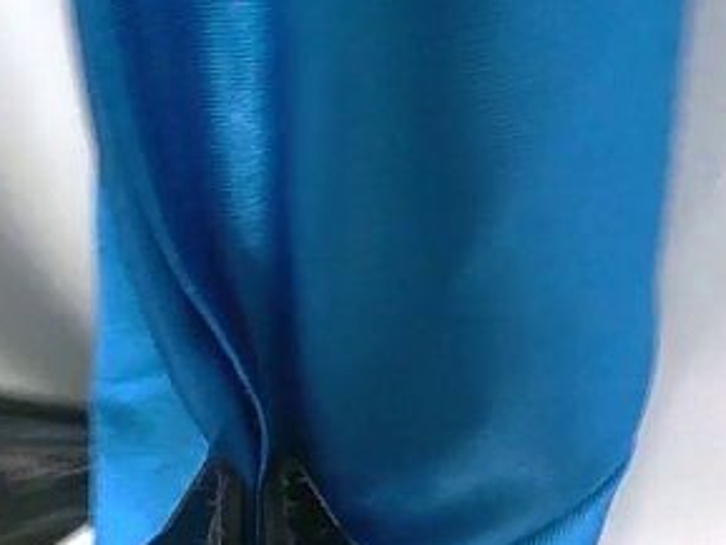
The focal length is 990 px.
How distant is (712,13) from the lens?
11.1 centimetres

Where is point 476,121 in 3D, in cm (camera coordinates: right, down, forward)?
(1.3, -1.7, 11.9)

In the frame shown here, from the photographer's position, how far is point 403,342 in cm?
13.3

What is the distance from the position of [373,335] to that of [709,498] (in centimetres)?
5.3

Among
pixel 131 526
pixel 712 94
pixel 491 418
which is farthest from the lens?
pixel 131 526

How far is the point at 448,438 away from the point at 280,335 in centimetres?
2.8

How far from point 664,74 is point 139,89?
0.205 feet

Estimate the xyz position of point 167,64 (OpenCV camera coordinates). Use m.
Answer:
(-0.025, -0.026, 0.123)

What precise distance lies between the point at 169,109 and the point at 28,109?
2.5cm

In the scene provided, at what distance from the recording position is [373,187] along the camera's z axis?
12.5 cm

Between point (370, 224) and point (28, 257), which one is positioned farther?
point (28, 257)

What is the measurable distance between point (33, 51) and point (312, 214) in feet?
0.146

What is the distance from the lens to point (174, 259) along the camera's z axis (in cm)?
13.2

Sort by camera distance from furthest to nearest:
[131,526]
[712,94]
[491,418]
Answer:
1. [131,526]
2. [491,418]
3. [712,94]

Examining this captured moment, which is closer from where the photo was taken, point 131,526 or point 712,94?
point 712,94

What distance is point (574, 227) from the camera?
0.124 m

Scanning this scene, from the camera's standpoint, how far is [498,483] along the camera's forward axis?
140 mm

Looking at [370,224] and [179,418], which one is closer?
[370,224]

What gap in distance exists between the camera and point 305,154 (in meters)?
0.124

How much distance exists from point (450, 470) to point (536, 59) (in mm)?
58

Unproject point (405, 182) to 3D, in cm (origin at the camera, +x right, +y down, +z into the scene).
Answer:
(0.5, -1.1, 12.4)

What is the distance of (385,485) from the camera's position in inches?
5.56

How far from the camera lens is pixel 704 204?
121 mm
